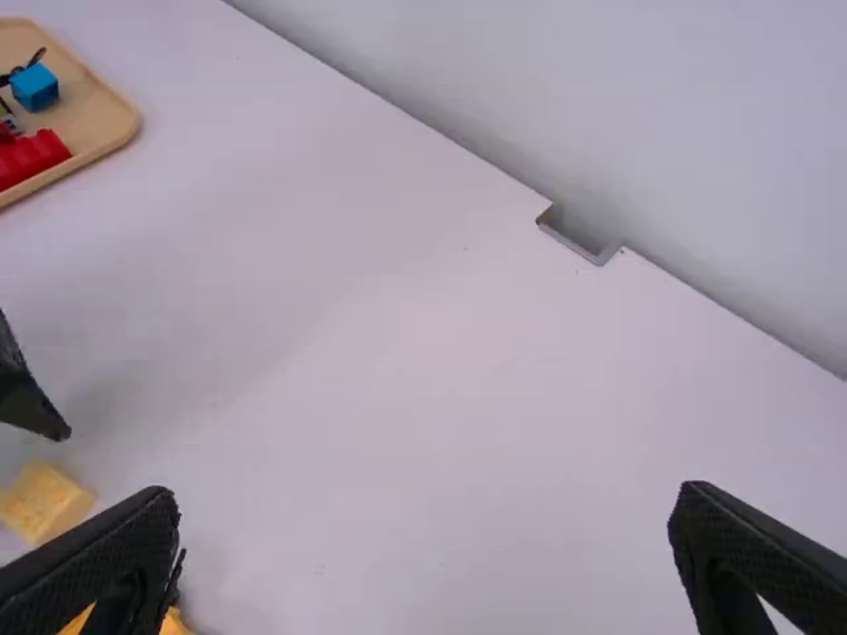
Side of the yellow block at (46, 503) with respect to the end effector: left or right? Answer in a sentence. The lateral correction needed for the yellow block at (46, 503) is to the left.
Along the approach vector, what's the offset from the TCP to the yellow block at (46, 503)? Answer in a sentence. In the pointing direction, the distance still to close between the jaws and the yellow block at (46, 503) is 0.138 m.
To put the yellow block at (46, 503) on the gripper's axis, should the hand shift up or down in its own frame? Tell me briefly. Shift down.
